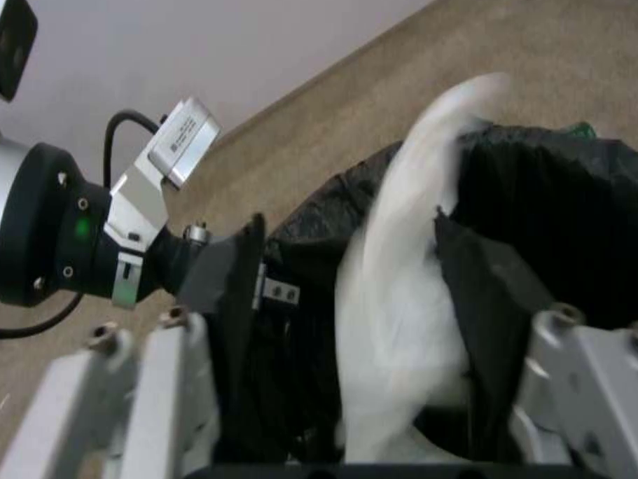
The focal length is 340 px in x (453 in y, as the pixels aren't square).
Is it the case that the spot at pixel (64, 56) is closer to the camera than the spot at pixel (321, 40)?
Yes.
Is it the case that the spot at pixel (607, 172) is closer to the camera than the spot at pixel (107, 206)?
Yes.
Is it the case that the spot at pixel (1, 254) is closer to the camera than the spot at pixel (69, 59)?
Yes.
What's the range from the camera to the spot at pixel (357, 105)? Tell me briefly.
The spot at pixel (357, 105) sits 32.5 in from the camera.
What is the Euclidean distance between the spot at pixel (357, 105) and the spot at pixel (321, 40)? Answer in a sentence.
Measured in 3D, the distance from the spot at pixel (357, 105) to the spot at pixel (321, 40) is 6.7 in.
